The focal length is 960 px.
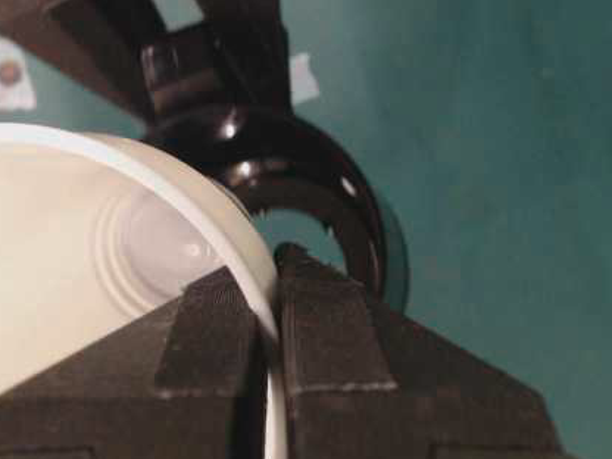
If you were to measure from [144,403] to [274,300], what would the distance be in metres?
0.04

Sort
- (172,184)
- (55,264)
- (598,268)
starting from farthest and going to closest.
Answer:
(598,268), (55,264), (172,184)

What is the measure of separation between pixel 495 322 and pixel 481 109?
8.4 centimetres

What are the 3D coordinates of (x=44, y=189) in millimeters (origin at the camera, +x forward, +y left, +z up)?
(156, 43, 7)

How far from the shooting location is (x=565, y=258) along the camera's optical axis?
1.225 feet

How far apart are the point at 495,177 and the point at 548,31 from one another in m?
0.06

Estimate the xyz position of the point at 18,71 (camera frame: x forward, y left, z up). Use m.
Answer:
(0.396, 0.119, 0.066)

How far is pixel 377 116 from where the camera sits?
0.38 m

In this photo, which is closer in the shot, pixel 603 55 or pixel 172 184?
pixel 172 184

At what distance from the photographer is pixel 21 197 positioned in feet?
0.51

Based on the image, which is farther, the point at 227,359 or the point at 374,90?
the point at 374,90

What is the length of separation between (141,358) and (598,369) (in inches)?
11.96

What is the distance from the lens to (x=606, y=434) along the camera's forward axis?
36.9 cm

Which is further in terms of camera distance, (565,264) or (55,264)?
(565,264)

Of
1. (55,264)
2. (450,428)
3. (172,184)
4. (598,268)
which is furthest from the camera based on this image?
(598,268)

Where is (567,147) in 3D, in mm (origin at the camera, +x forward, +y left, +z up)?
(375, -102, 32)

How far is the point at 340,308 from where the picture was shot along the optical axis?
11.7 cm

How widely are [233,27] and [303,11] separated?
0.730ft

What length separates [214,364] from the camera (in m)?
0.10

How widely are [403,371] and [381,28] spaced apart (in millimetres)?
304

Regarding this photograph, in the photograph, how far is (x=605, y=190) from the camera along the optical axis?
37.3 centimetres

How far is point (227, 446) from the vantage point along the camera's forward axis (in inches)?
3.47

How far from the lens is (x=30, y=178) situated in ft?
0.50
